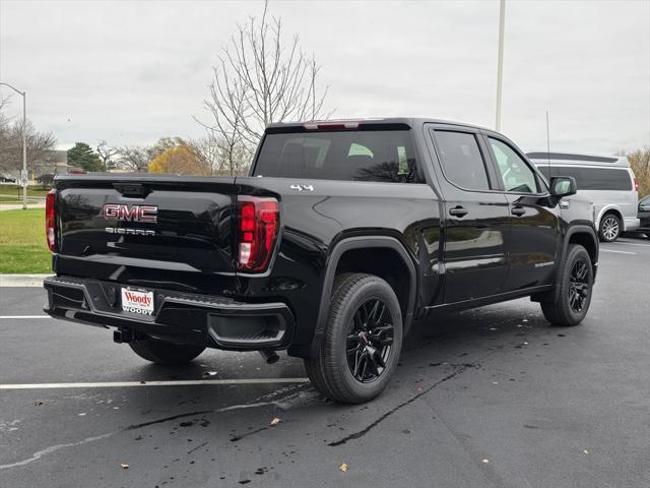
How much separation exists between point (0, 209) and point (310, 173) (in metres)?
33.5

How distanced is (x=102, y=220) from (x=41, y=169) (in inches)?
3268

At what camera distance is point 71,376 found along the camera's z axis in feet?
16.0

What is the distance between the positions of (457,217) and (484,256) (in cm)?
53

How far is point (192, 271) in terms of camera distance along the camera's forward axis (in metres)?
3.59

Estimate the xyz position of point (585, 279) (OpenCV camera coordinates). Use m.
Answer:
(2.76, 0.37, 6.80)

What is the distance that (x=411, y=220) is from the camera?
14.5 ft

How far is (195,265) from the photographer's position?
11.8ft

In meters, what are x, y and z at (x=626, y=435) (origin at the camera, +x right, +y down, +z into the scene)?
(1.75, 1.11, 3.72)

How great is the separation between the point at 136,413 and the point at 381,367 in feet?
5.33

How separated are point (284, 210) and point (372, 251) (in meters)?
0.96

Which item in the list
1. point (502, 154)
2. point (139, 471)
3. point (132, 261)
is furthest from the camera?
point (502, 154)

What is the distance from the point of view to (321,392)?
4.10m

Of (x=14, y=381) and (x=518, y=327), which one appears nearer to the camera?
(x=14, y=381)

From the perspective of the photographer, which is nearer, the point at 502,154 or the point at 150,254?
the point at 150,254

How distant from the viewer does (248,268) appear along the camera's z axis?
3.45 m

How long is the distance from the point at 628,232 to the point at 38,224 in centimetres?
1966

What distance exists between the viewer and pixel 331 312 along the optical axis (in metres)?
3.95

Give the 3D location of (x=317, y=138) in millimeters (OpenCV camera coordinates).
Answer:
(-62, -858, 5227)

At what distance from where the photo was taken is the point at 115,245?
392cm

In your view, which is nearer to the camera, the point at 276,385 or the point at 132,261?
the point at 132,261

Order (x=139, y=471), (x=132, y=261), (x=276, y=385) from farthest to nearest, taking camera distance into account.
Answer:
(x=276, y=385), (x=132, y=261), (x=139, y=471)

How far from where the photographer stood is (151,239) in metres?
3.74
